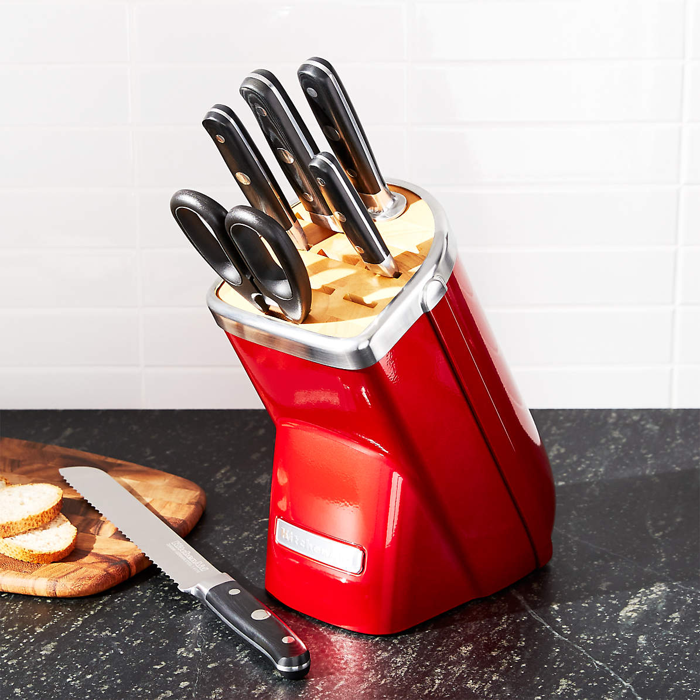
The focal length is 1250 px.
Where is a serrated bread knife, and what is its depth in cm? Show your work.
Location: (193, 570)
Opposite edges: (65, 467), (307, 671)
Span in the image = sqrt((307 - 65)^2 + (671 - 467)^2) = 317 px
Actual span ≈ 20.3 cm
Distance from the camera = focal length * actual span / span in the image = 1250 * 20.3 / 317 = 80.0 cm
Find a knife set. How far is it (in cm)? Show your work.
Location: (369, 373)
Opposite edges: (264, 71), (448, 608)
Span in the image = sqrt((448 - 264)^2 + (608 - 71)^2) = 568 px
Actual span ≈ 34.3 cm
Distance from the camera = focal length * actual span / span in the image = 1250 * 34.3 / 568 = 75.5 cm
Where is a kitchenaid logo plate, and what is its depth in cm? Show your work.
Location: (319, 547)
Opposite edges: (275, 529), (362, 564)
Span in the image = sqrt((362 - 275)^2 + (564 - 529)^2) = 94 px
Actual span ≈ 5.9 cm
Distance from the camera = focal length * actual span / span in the image = 1250 * 5.9 / 94 = 78.5 cm
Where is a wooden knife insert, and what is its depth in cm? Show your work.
Location: (349, 272)
Opposite edges: (251, 312), (433, 226)
Span in the image = sqrt((433 - 251)^2 + (312 - 226)^2) = 201 px
Actual span ≈ 12.0 cm
Distance from the camera = focal length * actual span / span in the image = 1250 * 12.0 / 201 = 74.6 cm
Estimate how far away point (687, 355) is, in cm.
109.5
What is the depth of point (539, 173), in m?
1.051
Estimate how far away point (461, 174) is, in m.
1.054
